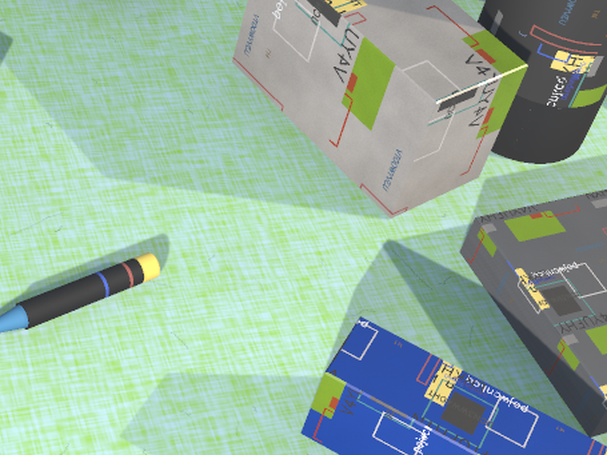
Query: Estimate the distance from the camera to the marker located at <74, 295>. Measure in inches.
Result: It's about 23.8 in away.
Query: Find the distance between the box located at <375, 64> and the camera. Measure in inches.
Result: Looks like 26.2 in.
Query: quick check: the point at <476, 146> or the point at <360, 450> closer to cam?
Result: Closer: the point at <360, 450>
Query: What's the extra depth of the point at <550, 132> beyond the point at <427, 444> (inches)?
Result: It's 6.7 in farther away.
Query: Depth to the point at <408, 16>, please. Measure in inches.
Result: Its depth is about 26.9 in.
